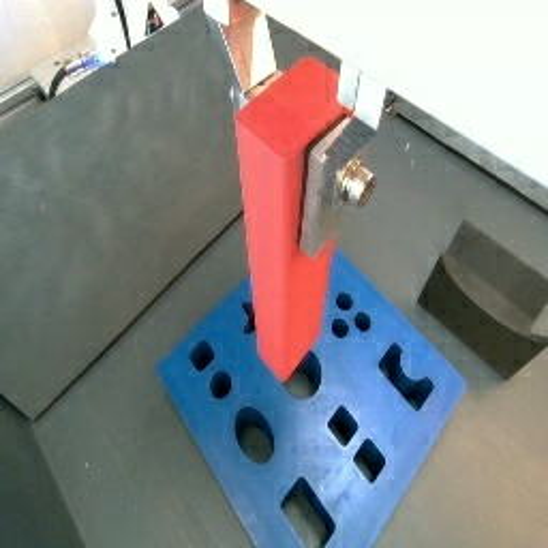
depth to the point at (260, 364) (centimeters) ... 34.6
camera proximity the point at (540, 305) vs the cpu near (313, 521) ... not in this picture
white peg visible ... N
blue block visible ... Y
